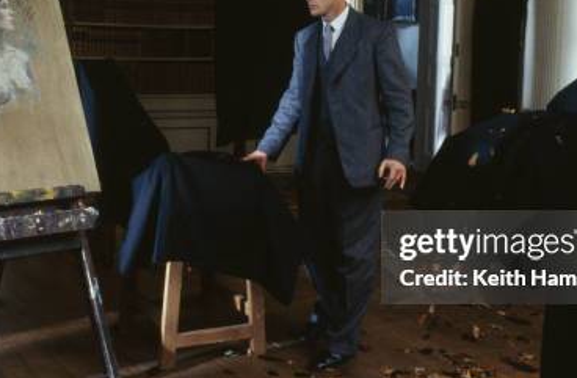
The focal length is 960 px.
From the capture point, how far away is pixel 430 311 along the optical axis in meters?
4.87

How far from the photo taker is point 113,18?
28.1ft

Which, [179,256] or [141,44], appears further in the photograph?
[141,44]

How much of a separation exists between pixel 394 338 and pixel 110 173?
1.54 metres

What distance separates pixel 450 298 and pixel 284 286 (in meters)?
1.47

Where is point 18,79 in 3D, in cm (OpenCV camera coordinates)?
(-105, -43, 373)

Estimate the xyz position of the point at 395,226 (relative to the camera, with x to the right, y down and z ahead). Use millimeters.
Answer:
(680, 238, 6087)

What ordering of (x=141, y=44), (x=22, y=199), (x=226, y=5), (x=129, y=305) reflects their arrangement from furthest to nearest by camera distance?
1. (x=141, y=44)
2. (x=226, y=5)
3. (x=129, y=305)
4. (x=22, y=199)

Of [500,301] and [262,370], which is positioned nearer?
[262,370]

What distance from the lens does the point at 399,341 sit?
4452 millimetres

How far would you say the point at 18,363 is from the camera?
4.06 meters

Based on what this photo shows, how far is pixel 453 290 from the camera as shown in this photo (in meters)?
5.22

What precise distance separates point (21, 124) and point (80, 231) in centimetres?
47

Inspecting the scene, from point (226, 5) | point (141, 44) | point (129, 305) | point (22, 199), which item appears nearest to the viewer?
point (22, 199)

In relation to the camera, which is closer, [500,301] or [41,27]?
[41,27]

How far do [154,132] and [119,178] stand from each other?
0.26m

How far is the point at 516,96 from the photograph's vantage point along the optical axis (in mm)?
10095

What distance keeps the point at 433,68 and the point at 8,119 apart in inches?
288

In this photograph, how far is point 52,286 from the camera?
5341 millimetres

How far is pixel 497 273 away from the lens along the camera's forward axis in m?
5.51

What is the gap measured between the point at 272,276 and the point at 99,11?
515cm

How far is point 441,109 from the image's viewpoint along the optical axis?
10.3 metres

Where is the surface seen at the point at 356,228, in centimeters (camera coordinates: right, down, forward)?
(28, 16, 394)
